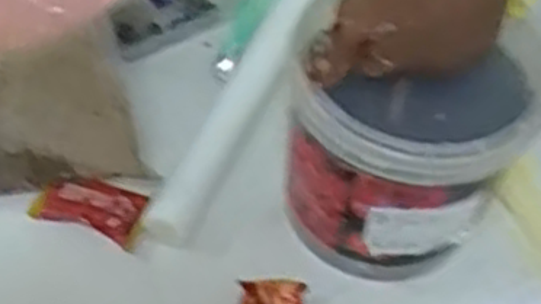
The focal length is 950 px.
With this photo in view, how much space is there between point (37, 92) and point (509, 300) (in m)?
0.375

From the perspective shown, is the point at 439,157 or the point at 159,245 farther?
the point at 159,245

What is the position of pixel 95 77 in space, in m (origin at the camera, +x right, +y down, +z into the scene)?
(-0.118, -0.050, 0.634)

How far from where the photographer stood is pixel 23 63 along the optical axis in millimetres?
629

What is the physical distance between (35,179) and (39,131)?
0.196 ft

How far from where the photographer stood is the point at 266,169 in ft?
2.493

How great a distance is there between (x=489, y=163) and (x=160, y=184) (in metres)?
0.254

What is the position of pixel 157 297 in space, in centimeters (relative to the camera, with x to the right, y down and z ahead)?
(-8.4, 10.8, 69.8)

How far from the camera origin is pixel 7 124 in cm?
66.3

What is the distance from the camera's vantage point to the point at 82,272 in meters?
0.705

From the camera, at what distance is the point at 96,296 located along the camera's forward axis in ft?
2.293

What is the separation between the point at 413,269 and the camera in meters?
0.733

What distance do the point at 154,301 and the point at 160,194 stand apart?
0.277 ft

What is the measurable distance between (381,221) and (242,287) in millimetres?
117

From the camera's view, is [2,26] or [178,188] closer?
[2,26]

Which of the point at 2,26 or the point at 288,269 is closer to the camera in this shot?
the point at 2,26

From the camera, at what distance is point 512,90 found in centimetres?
62.4

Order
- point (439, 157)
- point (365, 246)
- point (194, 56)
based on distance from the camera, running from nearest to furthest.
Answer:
point (439, 157)
point (365, 246)
point (194, 56)

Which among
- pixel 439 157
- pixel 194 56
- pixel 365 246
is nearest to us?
pixel 439 157

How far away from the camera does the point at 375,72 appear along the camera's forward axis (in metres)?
0.606

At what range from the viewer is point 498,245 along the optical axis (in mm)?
743

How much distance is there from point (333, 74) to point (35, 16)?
7.70 inches

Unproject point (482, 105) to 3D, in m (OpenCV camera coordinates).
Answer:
(0.132, -0.029, 0.619)
